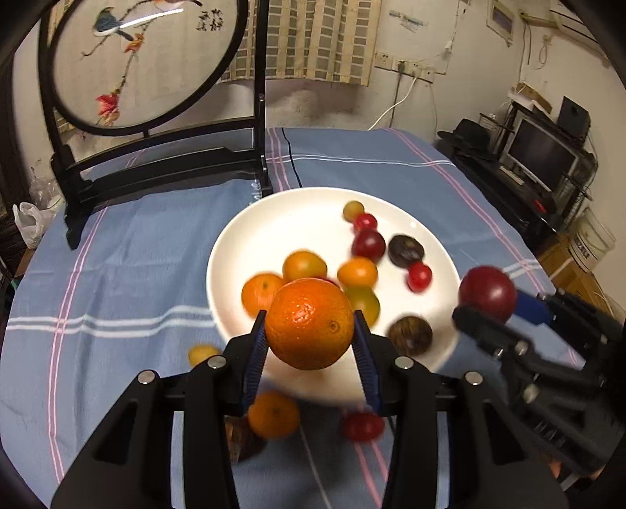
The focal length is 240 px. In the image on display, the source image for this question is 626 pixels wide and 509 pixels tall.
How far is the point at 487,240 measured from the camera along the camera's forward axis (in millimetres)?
314

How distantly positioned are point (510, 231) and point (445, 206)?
14.5 cm

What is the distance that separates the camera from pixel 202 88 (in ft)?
0.78

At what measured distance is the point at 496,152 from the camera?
3.460 feet

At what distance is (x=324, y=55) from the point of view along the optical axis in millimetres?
609

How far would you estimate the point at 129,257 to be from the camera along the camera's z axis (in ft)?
0.80

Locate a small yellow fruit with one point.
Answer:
(204, 353)

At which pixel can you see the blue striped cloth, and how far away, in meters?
(137, 255), 0.247 meters

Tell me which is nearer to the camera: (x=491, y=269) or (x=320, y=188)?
(x=491, y=269)

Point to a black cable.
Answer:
(291, 156)

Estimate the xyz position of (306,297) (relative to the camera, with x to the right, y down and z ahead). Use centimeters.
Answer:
(-0.1, 1.7, 10.2)

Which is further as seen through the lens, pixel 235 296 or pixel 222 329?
pixel 235 296

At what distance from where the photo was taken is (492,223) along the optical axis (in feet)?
1.11

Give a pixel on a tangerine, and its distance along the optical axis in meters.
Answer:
(273, 418), 0.131 meters

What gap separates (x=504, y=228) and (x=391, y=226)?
0.25m

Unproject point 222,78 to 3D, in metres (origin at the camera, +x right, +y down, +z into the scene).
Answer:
(-0.307, -0.630, 0.630)

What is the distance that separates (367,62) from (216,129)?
0.74 metres

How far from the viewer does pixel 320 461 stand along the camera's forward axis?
0.441 feet

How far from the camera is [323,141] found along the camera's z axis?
490mm

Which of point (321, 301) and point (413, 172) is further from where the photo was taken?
point (413, 172)

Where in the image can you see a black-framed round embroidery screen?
[148, 66]

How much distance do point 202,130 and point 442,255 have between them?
352 mm

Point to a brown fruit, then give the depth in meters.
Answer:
[242, 440], 0.127 meters
